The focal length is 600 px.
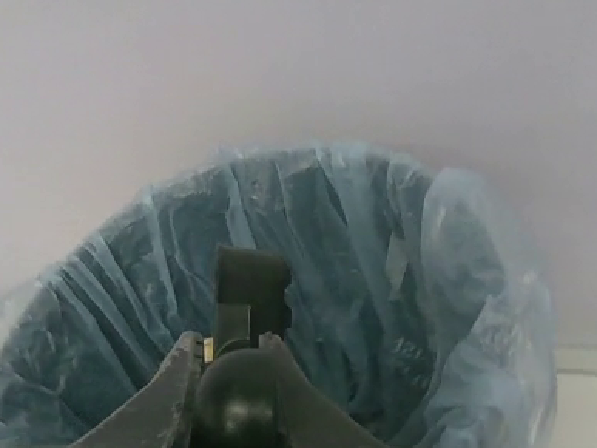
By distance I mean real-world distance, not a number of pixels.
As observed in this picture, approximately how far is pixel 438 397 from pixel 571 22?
8.56 inches

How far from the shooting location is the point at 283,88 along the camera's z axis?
1.304 feet

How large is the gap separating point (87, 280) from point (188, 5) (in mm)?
180

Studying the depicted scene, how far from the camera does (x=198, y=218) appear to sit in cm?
34.1

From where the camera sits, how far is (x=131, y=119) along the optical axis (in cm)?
45.5

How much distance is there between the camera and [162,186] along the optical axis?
33.6cm

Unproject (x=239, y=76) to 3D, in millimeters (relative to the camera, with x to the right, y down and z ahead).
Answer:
(-39, -96, 401)

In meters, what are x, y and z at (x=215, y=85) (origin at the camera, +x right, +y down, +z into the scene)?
(-0.057, -0.093, 0.411)

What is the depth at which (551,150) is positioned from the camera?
37.4 centimetres

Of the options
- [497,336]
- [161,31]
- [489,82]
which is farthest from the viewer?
[161,31]

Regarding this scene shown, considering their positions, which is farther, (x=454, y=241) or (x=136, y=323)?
(x=136, y=323)

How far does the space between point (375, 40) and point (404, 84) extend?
32 millimetres

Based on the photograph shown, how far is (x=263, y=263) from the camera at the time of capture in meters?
0.210

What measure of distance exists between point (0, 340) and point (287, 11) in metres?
0.241

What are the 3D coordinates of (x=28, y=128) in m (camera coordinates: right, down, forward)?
(-0.229, -0.081, 0.497)

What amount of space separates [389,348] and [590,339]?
0.685 feet

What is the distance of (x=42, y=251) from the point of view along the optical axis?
62.8 centimetres

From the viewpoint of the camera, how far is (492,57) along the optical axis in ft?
1.133

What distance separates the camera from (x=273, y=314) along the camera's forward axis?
0.203 meters

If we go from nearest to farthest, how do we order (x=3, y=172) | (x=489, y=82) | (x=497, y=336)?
(x=497, y=336)
(x=489, y=82)
(x=3, y=172)

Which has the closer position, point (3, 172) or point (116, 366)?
point (116, 366)

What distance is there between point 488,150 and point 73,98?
0.303 m
